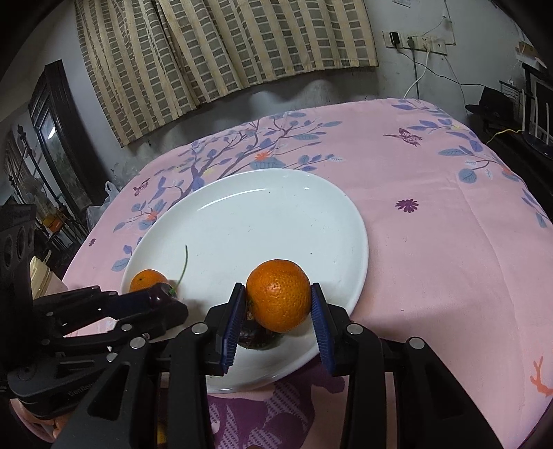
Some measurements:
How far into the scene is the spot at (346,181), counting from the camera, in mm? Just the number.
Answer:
252
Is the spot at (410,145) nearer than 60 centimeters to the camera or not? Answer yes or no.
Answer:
Yes
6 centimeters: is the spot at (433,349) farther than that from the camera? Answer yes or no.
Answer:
Yes
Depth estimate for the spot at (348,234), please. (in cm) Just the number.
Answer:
17.3
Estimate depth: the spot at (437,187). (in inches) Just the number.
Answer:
7.6
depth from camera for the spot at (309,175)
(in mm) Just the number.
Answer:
231
